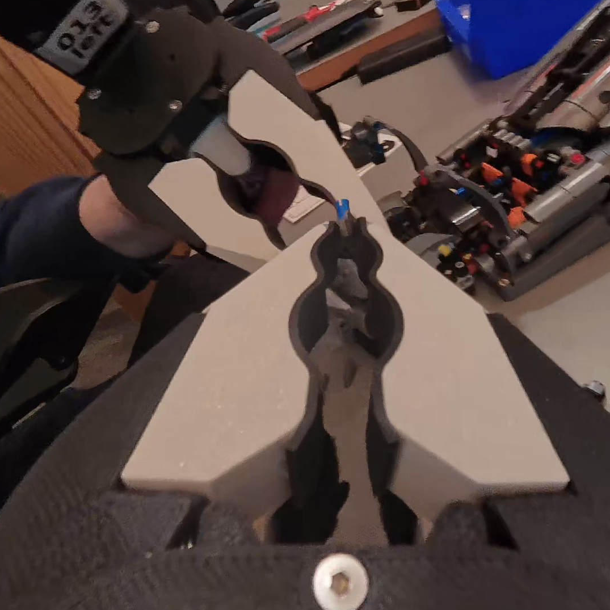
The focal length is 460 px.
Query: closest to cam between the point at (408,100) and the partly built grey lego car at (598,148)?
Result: The partly built grey lego car at (598,148)
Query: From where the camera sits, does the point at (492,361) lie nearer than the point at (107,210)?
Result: Yes
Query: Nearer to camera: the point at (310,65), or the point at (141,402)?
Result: The point at (141,402)
